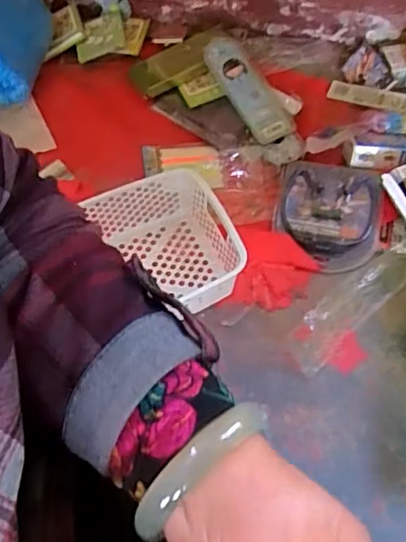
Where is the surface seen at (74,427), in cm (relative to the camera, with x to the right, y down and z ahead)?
(-6.1, 7.3, 27.7)

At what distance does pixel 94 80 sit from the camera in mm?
1021

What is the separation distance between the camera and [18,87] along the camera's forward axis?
94.3 cm

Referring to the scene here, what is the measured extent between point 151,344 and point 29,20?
86.5 cm

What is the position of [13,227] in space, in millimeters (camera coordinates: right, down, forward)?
(-99, -23, 302)

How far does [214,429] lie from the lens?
246 mm

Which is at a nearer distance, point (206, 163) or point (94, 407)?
point (94, 407)

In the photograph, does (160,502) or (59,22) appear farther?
(59,22)

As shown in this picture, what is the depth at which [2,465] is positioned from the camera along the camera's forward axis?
207 mm

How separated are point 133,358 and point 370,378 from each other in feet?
2.01

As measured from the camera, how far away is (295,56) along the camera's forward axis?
3.378 feet

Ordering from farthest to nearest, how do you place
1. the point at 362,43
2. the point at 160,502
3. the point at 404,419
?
the point at 362,43 > the point at 404,419 > the point at 160,502

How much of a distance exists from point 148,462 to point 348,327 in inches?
24.04

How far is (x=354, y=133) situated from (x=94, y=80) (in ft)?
1.53

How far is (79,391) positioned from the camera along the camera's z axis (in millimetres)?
268

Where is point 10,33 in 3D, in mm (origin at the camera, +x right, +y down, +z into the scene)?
(-330, -407, 969)

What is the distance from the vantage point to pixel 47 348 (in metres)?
0.28

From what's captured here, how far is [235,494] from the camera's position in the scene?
232mm

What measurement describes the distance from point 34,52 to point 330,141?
1.780 feet

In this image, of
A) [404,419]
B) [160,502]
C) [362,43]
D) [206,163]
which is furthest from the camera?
[362,43]

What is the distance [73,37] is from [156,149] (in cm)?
26.9

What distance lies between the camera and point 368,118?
36.54 inches

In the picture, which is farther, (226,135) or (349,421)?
(226,135)
